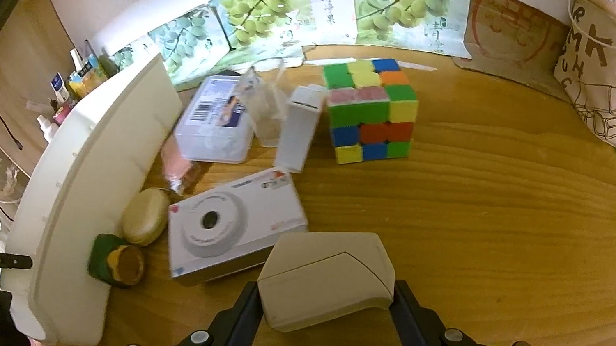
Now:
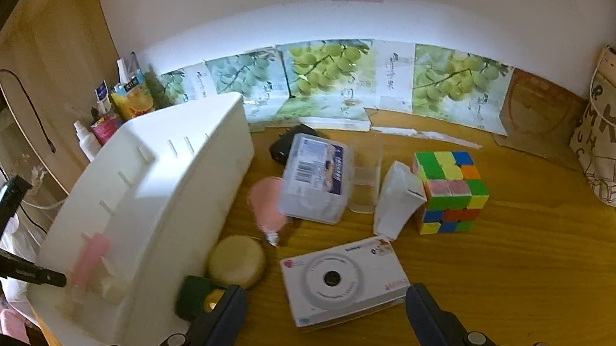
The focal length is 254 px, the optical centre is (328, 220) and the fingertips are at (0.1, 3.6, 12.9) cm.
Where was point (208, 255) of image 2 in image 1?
[122, 214]
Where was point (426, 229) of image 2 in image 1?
[344, 155]
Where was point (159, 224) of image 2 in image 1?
[62, 189]
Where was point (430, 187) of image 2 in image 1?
[329, 97]
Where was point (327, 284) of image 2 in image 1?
[204, 227]
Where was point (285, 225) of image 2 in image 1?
[189, 170]
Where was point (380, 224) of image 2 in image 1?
[279, 153]
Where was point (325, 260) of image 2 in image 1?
[206, 199]
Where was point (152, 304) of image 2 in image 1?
[68, 268]
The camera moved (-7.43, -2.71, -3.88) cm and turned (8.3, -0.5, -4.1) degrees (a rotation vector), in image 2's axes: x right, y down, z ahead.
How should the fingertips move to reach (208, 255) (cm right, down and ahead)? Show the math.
Match in image 1: (122, 214)
Lens distortion: too large to triangulate
Depth ≈ 22.3 cm
Right of the camera ≈ -11.5 cm
Down from the camera ≈ 3.3 cm
From the fingertips = (right, down, depth) - fingertips = (-11.5, 3.3, 22.3) - (0.1, 3.6, 12.9) = (-11.6, -0.3, 9.4) cm
Would the fingertips close on that exact spot? no
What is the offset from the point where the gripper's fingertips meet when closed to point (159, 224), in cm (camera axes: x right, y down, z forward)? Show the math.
Match in image 1: (62, 189)
Lens distortion: too large to triangulate
Depth ≈ 15.3 cm
Right of the camera ≈ -12.1 cm
Down from the camera ≈ 0.3 cm
From the fingertips = (right, down, depth) - fingertips = (-12.1, 0.3, 15.3) - (0.1, 3.6, 12.9) = (-12.2, -3.3, 2.4) cm
Would the fingertips close on that exact spot? no
